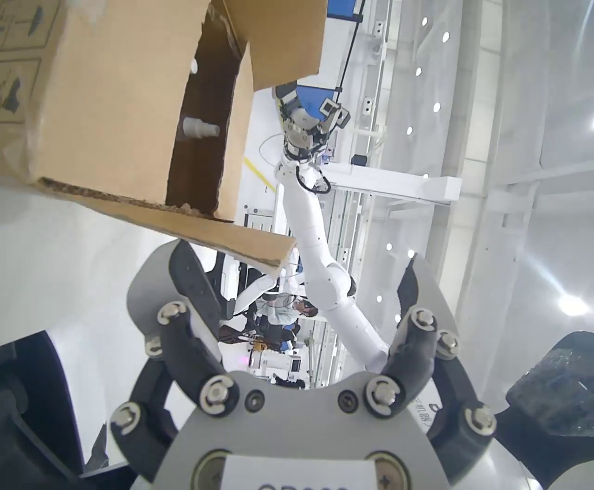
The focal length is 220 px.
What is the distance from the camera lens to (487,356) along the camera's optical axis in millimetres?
3849

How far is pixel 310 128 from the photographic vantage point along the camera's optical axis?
421 mm

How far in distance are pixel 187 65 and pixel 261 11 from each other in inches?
6.37

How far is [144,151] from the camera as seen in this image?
15.7 cm

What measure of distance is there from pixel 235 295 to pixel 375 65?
5.88m

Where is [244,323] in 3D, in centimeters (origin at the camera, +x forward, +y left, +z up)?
(252.5, 64.7, -89.9)

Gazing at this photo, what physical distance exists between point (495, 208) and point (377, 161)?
2.84 meters

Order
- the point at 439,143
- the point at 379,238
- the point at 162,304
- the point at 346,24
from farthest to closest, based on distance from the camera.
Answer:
the point at 379,238 → the point at 439,143 → the point at 346,24 → the point at 162,304

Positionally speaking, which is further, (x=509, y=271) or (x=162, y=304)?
(x=509, y=271)

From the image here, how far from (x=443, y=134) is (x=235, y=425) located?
590.9 centimetres

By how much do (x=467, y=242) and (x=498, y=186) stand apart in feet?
3.88

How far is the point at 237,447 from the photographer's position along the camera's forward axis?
5.1 centimetres

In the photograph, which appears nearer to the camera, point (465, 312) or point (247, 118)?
point (247, 118)

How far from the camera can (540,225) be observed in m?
3.19

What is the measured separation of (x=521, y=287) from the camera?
3.43m

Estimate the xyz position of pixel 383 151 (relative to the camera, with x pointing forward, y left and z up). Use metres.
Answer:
(5.630, -2.119, 2.414)

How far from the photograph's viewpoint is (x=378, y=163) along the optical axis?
18.815 ft

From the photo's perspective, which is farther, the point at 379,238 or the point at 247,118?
the point at 379,238

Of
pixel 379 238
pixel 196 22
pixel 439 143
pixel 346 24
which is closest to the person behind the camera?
pixel 196 22

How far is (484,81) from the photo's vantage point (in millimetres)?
3802

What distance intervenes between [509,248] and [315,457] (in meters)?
5.15

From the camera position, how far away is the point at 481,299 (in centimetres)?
411.1

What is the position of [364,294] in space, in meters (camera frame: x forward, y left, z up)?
(6.627, -1.911, -1.494)
